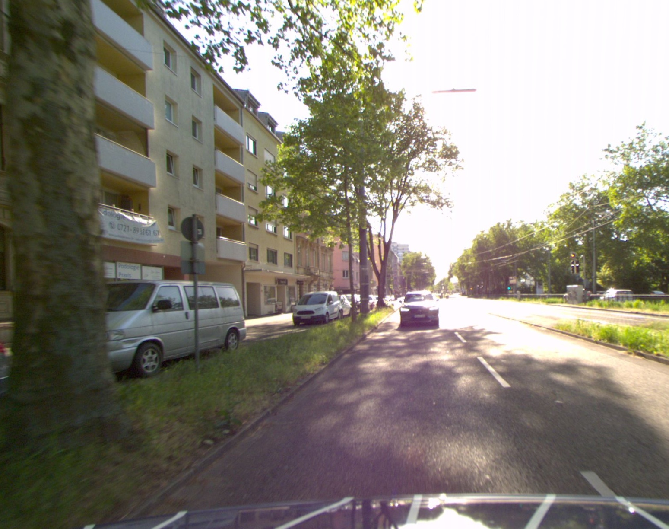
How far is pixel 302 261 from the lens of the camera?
43.7m

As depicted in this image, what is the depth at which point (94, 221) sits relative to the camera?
17.8 meters

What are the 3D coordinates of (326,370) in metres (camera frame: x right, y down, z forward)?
(-0.13, 2.32, 8.61)

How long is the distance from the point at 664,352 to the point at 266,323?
71.6ft

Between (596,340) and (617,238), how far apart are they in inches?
1582

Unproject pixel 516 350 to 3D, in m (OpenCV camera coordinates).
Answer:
(4.91, 2.32, 9.75)

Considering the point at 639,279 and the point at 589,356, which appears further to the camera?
the point at 639,279

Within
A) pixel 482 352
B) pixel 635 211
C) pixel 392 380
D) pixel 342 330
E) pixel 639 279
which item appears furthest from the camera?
pixel 639 279

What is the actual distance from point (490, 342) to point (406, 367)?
14.4ft

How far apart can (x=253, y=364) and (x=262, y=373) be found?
3.14 feet

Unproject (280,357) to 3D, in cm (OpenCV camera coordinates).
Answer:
(-110, 203, 877)

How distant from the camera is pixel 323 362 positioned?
870 centimetres

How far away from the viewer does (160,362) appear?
8.13 m

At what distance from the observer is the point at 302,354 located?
9638mm

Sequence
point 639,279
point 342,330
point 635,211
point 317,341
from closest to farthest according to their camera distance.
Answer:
point 317,341 → point 342,330 → point 635,211 → point 639,279

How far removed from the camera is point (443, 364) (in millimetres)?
8596

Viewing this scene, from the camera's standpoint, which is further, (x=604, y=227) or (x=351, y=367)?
(x=604, y=227)

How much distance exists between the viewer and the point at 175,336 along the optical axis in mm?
8563

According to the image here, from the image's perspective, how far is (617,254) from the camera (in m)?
39.8

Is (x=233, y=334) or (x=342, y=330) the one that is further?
(x=342, y=330)

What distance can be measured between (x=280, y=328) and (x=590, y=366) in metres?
14.9

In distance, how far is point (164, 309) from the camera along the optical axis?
8032 millimetres

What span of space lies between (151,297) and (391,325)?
13930 millimetres
